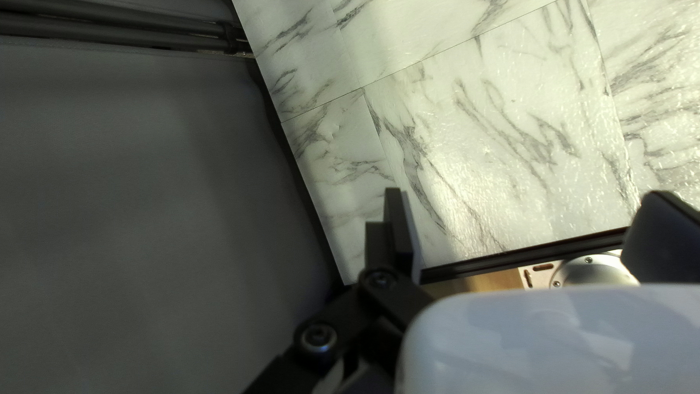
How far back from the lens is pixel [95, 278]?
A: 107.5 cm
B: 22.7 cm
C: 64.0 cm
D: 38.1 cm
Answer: D
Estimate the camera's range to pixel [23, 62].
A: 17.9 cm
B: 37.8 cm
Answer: B
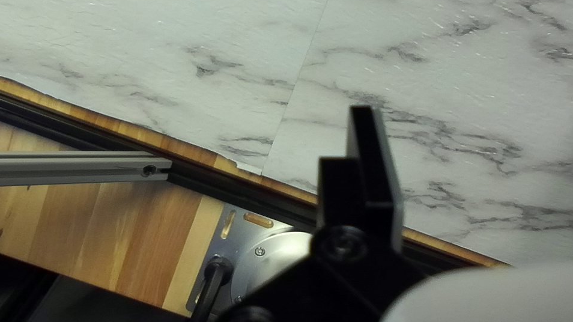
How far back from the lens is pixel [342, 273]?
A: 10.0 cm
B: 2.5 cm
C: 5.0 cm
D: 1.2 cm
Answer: A
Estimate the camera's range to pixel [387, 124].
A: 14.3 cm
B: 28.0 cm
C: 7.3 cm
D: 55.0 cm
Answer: D
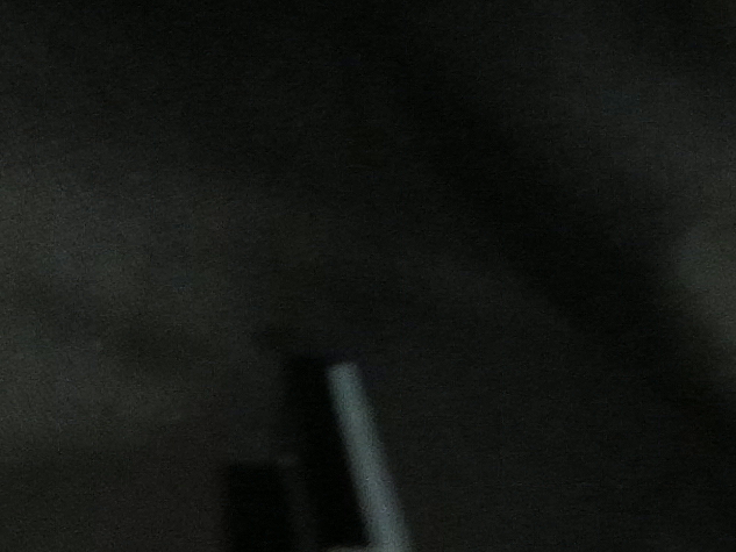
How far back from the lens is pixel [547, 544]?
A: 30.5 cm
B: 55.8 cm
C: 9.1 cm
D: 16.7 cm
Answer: D
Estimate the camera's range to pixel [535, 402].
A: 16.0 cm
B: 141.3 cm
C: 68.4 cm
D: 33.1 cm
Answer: A
